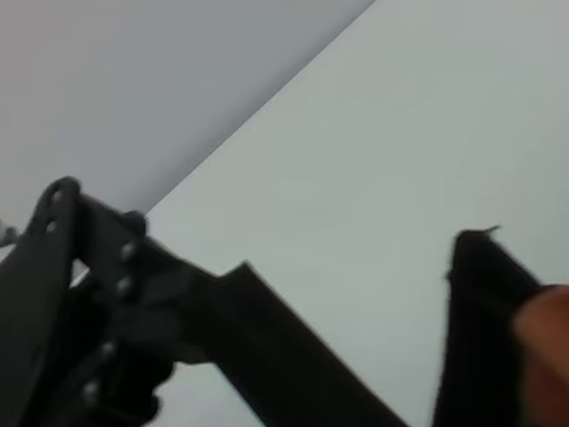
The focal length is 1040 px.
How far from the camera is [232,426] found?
0.564m

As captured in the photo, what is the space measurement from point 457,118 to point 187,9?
0.810 feet

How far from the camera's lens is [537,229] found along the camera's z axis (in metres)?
0.528

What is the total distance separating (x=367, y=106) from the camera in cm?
70.7

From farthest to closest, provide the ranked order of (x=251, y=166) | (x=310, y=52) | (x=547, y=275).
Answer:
(x=310, y=52) > (x=251, y=166) > (x=547, y=275)

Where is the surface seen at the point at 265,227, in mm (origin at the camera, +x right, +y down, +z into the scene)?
(-12, 9, 674)

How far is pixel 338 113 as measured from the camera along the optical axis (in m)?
0.723

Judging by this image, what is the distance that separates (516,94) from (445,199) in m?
0.086

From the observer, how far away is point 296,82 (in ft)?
2.585

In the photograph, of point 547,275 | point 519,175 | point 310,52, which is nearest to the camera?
point 547,275

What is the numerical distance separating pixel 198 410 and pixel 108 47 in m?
0.300

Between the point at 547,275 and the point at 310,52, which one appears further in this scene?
the point at 310,52

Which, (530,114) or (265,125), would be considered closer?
(530,114)

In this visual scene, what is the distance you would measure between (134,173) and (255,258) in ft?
0.617

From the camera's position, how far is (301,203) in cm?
67.0

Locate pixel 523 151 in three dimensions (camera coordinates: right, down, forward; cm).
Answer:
(13.3, -3.5, 57.9)

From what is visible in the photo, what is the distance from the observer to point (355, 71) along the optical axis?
75.0cm

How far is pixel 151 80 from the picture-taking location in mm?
792

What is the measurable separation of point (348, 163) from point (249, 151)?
4.20 inches

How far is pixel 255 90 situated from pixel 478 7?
19.6 centimetres

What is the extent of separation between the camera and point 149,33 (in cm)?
78.0

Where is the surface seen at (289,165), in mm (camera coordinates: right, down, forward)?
(4, -33, 711)

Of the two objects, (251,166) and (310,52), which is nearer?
(251,166)
